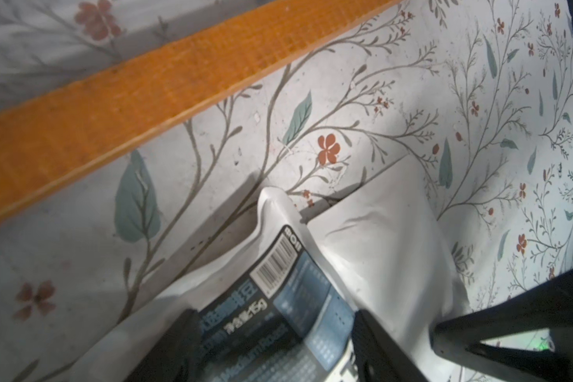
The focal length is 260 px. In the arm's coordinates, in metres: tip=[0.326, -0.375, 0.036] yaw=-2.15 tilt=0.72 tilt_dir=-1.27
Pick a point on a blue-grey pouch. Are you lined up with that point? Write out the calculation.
Blue-grey pouch: at (309, 293)
Going straight down, the gripper lands at: (268, 317)
Offset right in the picture ≈ 0.020 m
Offset up in the picture ≈ 0.005 m
Picture right, in the arm's axes = (cos(yaw), sin(yaw)) = (cos(-2.15), sin(-2.15)) = (-0.547, -0.837)
Picture up, in the arm's axes = (-sin(yaw), cos(yaw)) = (0.837, -0.547)
Move = offset right · picture right + offset up · picture up = 0.020 · (-0.547, -0.837) + 0.005 · (0.837, -0.547) = (-0.007, -0.019) m
Goal = tip + move = (0.326, -0.375) + (-0.007, -0.019) = (0.319, -0.394) m
Distance to move = √((-0.007)² + (-0.019)²) = 0.02025 m
Lined up (within 0.02 m)? 0.02025 ≥ 0.02, so no
